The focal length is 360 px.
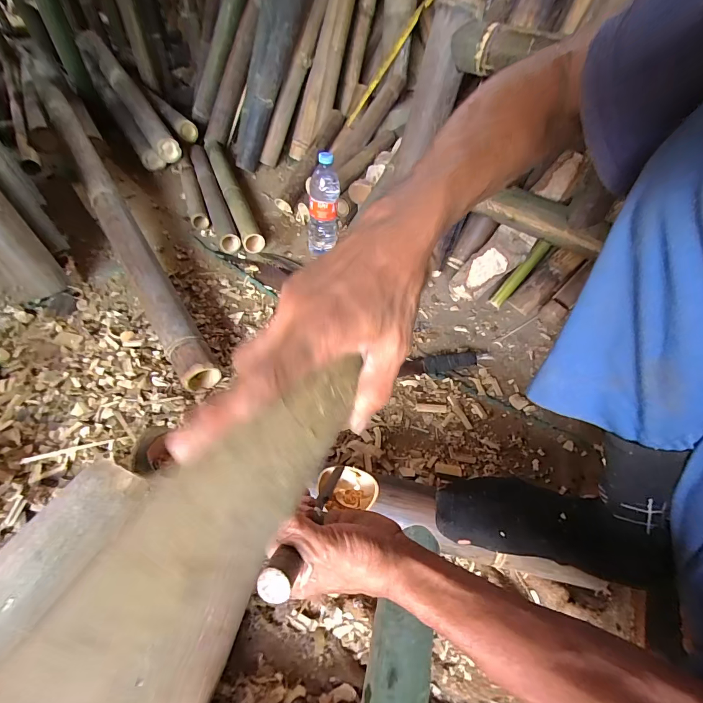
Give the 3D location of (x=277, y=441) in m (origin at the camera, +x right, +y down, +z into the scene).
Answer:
(-0.038, 0.046, 0.184)

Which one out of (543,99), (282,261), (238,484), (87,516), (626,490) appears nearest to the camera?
(238,484)

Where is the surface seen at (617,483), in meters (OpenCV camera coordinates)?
(0.251, 0.124, 0.337)

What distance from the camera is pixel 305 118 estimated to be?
45.67 inches

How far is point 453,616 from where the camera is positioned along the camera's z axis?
26.4 centimetres

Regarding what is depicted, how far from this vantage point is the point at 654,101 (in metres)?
0.227

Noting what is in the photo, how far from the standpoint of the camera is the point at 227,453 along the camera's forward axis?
0.179 meters

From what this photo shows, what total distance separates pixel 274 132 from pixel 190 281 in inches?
25.82

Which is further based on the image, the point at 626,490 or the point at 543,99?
the point at 626,490

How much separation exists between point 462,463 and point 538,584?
0.174 metres

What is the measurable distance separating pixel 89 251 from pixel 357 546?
3.184ft

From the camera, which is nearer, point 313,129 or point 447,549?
point 447,549

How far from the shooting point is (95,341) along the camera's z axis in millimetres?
693

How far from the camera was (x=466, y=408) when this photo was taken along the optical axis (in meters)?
0.632

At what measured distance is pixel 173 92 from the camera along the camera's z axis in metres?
1.478

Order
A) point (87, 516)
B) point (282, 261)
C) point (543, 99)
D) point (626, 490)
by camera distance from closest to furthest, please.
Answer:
point (543, 99), point (626, 490), point (87, 516), point (282, 261)

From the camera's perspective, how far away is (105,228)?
800 millimetres

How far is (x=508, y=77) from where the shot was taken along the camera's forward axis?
0.290 metres

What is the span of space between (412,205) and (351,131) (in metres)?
1.073

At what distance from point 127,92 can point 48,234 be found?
0.639 meters

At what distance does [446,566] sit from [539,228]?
55.0 centimetres

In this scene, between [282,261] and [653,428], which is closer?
[653,428]

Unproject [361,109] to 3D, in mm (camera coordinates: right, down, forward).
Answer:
(31, -784, 1160)
